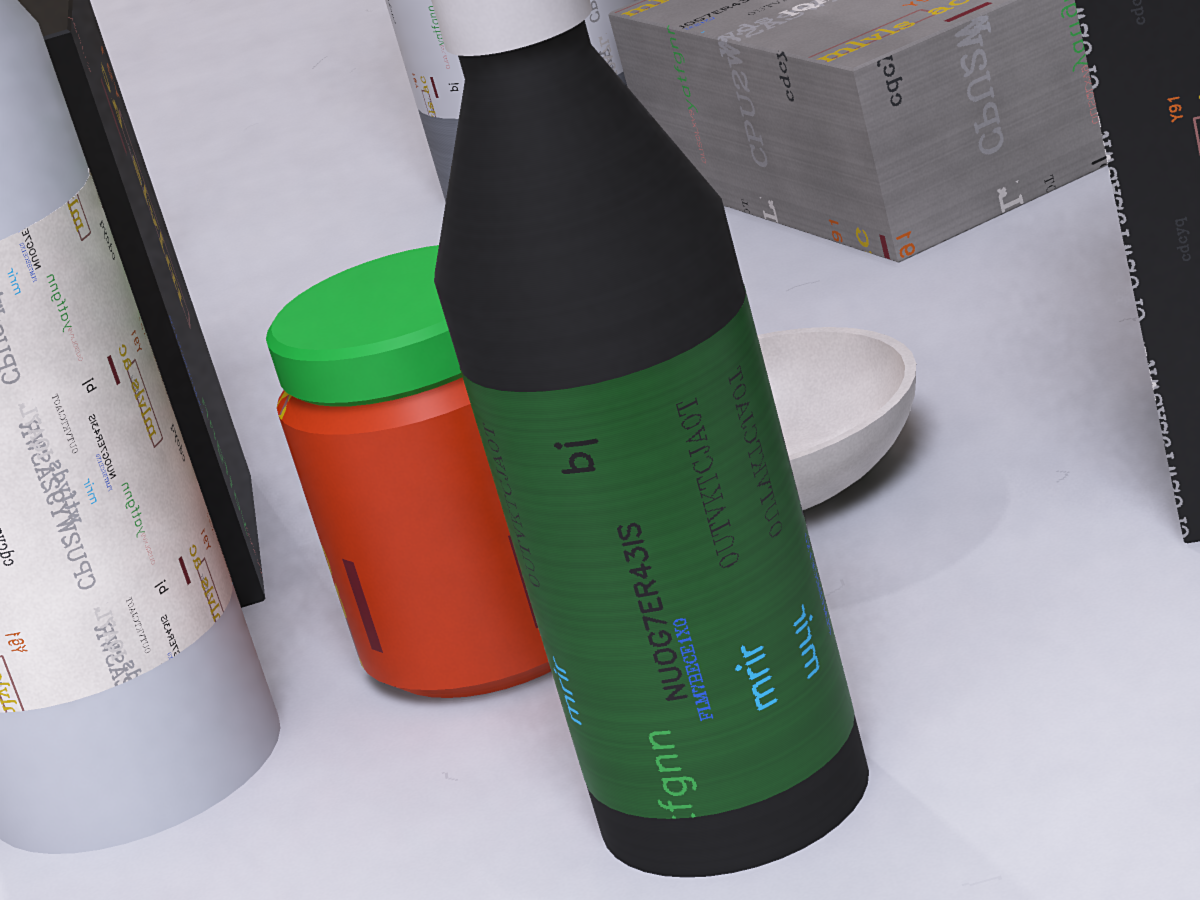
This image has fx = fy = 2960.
Find the depth of the jar @ 402,482.
A. 114 centimetres
B. 70 centimetres
B.
How far back from the lens is the box @ 869,108?
A. 43 centimetres
B. 21 centimetres
C. 90 centimetres
C.
depth from camera for the bottle @ 638,456
A. 59 centimetres
B. 31 centimetres
A.
